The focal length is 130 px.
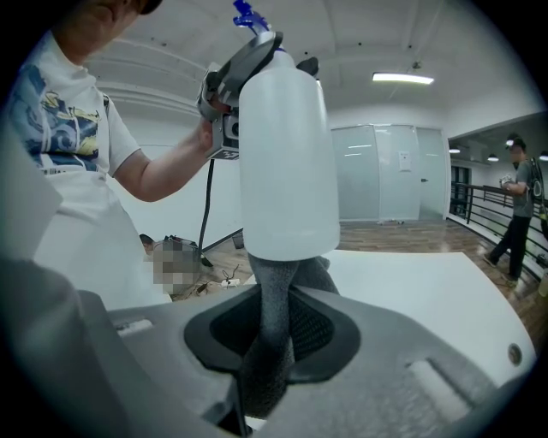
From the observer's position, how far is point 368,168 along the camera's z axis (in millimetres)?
2559

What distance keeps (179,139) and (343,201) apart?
12.690ft

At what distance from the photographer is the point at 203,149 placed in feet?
0.662

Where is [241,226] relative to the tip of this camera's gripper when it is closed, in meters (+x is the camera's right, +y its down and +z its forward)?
(-0.922, 0.115, 3.277)

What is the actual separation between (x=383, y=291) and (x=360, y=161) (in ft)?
10.787

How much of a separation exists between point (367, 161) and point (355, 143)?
51.2 cm

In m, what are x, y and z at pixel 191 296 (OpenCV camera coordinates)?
(-1.028, 0.932, 1.276)

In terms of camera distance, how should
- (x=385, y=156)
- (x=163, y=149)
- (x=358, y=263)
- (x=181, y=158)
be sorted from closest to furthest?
(x=181, y=158) → (x=358, y=263) → (x=163, y=149) → (x=385, y=156)

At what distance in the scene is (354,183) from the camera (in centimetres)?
279.4

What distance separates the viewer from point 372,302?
25.8 centimetres

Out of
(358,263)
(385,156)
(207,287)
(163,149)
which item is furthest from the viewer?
(385,156)

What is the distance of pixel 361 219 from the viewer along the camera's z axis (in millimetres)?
2946

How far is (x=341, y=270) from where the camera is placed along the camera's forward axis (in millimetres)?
414

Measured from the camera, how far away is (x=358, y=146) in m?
2.515

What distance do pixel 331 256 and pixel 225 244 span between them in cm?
262.0

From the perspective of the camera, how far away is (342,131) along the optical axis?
255.7cm

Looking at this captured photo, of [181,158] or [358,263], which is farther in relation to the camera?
[358,263]

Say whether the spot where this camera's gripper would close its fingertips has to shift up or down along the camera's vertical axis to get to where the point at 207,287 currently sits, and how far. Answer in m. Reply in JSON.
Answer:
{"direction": "down", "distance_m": 0.790}

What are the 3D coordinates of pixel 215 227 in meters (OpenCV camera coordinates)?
(-1.343, 0.159, 2.717)

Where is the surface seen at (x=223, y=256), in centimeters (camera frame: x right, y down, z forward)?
(-95.3, 65.6, 219.7)

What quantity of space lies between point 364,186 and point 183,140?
3.486 m

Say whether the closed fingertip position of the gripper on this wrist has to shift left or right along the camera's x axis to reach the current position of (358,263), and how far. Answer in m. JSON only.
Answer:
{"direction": "right", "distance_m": 0.314}

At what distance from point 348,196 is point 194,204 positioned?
3.471 m

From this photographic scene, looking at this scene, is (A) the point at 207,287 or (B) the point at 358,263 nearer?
(B) the point at 358,263

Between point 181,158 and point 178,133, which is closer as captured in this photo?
point 181,158

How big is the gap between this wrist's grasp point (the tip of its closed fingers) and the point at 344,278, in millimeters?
381

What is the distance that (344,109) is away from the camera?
234.4 cm
